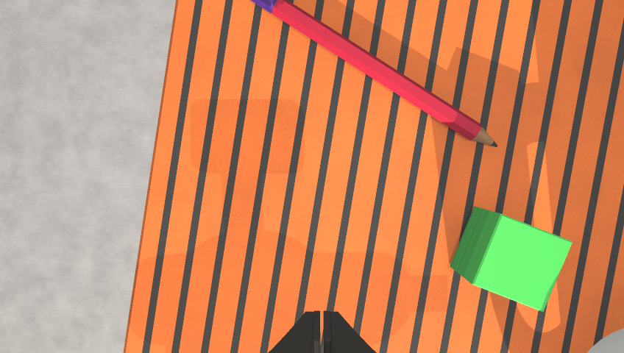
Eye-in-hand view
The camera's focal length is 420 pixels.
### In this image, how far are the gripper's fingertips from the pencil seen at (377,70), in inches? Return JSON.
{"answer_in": 4.7}

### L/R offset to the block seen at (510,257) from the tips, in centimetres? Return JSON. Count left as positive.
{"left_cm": -7.7}

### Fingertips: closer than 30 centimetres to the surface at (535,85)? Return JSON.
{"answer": true}

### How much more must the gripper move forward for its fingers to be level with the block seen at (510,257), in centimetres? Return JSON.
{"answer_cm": 3.3}

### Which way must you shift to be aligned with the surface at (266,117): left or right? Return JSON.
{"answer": "left"}

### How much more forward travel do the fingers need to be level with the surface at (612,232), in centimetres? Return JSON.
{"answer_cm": 6.4}

